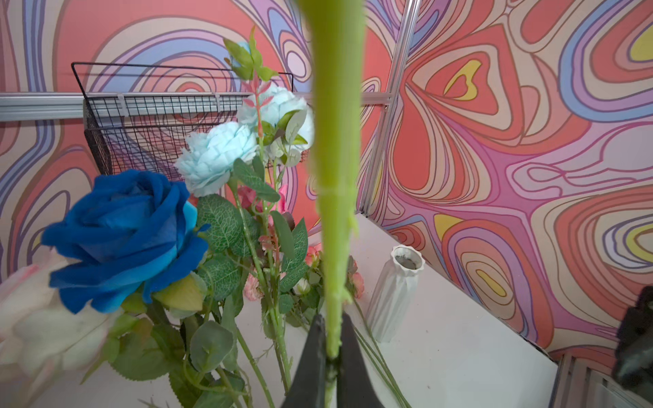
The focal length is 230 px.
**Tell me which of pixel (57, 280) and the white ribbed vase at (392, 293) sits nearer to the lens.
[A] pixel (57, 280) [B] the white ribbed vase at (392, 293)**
[A] pixel (57, 280)

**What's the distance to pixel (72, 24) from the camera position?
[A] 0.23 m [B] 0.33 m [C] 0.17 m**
[B] 0.33 m

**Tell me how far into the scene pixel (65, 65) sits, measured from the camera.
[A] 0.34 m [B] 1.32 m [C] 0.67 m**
[A] 0.34 m

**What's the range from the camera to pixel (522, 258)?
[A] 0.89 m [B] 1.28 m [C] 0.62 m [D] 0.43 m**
[C] 0.62 m

